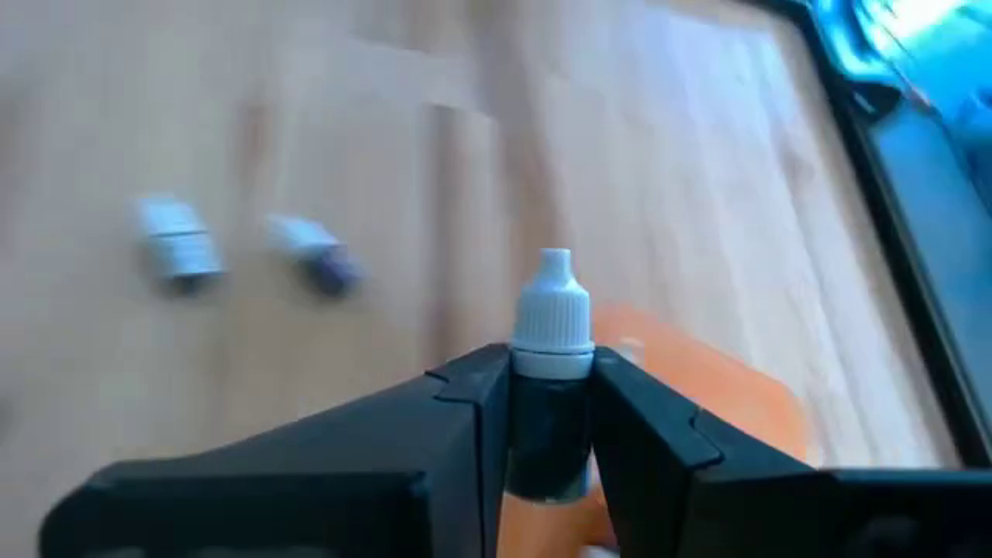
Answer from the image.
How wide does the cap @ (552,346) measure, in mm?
14
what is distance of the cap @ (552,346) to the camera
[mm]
95
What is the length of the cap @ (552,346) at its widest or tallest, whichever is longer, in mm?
25
